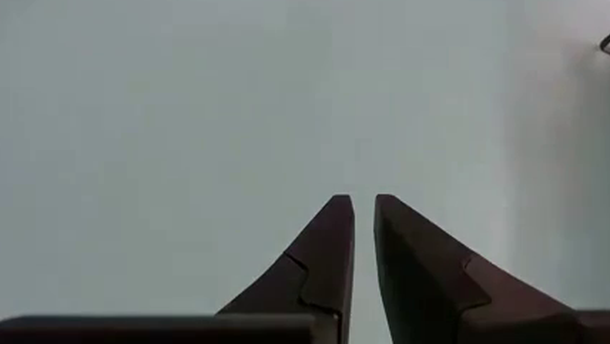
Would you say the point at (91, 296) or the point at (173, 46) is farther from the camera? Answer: the point at (173, 46)
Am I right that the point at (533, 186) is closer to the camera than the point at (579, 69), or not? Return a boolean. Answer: true
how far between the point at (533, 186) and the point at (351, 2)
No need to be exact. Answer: about 204 mm
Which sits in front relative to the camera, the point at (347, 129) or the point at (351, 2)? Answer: the point at (347, 129)
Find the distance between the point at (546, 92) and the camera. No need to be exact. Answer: about 399 mm
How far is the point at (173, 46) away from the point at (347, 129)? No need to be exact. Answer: about 126 mm
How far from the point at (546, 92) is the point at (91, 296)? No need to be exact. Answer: about 380 mm
